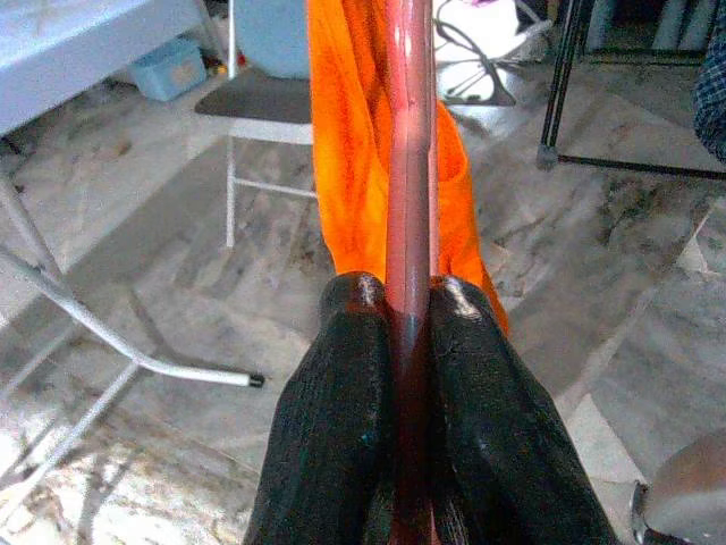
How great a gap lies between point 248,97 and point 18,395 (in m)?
0.838

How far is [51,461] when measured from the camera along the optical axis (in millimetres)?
761

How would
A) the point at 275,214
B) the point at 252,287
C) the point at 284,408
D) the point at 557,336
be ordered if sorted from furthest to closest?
the point at 275,214 → the point at 252,287 → the point at 557,336 → the point at 284,408

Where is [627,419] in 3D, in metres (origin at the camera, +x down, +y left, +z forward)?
(0.270, -0.477, 0.841)

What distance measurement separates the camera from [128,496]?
0.838 m

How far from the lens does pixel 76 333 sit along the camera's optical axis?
3.676 feet

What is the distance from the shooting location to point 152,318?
3.678ft

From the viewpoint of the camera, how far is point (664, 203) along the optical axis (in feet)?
3.956

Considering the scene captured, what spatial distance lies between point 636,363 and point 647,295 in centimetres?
18.7

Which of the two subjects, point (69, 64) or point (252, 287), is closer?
point (69, 64)

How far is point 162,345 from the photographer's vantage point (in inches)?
41.66

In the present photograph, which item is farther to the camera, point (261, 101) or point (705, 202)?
point (705, 202)

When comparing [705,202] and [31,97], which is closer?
[31,97]

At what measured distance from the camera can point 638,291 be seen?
102.4 centimetres

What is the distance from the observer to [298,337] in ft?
3.388

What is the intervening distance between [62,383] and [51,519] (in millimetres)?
299

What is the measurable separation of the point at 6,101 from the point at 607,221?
1220 millimetres

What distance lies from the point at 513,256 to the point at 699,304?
0.400 meters

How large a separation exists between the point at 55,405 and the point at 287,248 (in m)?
0.634

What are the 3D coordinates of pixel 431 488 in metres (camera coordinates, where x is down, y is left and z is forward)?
(0.034, -0.010, 0.072)

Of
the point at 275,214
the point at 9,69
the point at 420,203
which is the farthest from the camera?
the point at 275,214

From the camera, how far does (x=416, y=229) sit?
0.314 ft

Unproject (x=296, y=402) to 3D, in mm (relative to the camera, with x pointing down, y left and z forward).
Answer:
(18, 10, 64)
